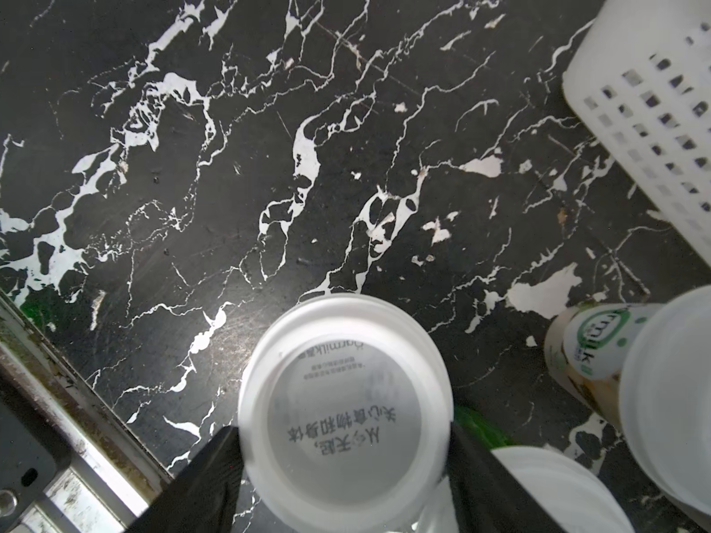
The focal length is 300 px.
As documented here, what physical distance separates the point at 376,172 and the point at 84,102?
0.170 metres

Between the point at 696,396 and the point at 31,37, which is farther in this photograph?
the point at 31,37

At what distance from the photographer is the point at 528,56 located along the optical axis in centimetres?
17.2

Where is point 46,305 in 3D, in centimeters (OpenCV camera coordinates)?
(-17.8, 2.1, 16.4)

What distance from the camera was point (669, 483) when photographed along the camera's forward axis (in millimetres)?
101

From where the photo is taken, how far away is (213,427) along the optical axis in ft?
0.543

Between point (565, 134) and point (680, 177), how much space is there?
0.054 metres

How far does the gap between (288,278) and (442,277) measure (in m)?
0.087

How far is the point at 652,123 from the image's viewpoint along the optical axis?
0.429 feet

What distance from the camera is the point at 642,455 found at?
0.339 ft

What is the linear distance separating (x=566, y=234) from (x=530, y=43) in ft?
0.333

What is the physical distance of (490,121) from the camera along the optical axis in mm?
171

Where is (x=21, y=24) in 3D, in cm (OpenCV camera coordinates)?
(-19.0, -12.9, 16.4)

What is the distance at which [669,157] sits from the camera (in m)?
0.136

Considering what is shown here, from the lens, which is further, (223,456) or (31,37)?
(31,37)

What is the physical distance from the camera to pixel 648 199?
173 mm

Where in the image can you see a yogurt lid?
[342, 407]
